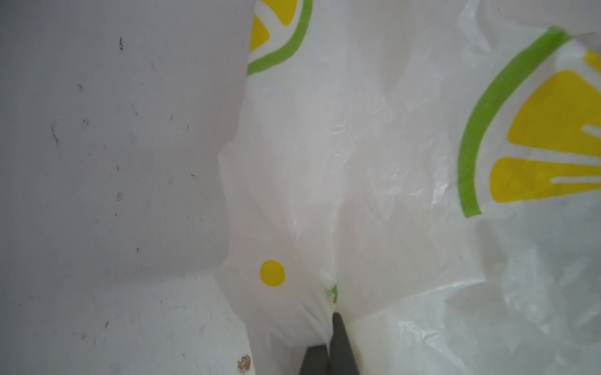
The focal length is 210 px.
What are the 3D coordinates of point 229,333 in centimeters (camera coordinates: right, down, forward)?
(-6.9, 10.0, 16.7)

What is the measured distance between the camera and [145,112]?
190mm

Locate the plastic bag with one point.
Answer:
(374, 155)

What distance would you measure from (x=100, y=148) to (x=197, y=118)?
8.0cm

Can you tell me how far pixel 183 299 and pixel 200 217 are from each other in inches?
2.44

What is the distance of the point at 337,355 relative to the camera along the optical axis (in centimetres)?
6.6

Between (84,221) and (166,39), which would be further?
(166,39)

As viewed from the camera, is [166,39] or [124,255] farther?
[166,39]

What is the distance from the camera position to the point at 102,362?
5.92 inches

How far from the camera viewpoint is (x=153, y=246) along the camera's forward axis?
0.556 ft

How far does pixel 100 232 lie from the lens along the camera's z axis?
0.542 feet

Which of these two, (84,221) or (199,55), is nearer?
(84,221)

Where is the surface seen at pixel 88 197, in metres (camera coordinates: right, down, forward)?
(-0.184, -0.001, 0.169)

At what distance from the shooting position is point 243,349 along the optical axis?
0.547 ft

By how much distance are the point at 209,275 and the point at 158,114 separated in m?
0.14

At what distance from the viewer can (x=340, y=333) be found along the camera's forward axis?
0.252 feet

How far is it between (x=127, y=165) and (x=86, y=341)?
0.412ft

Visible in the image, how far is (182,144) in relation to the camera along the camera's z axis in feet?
0.62
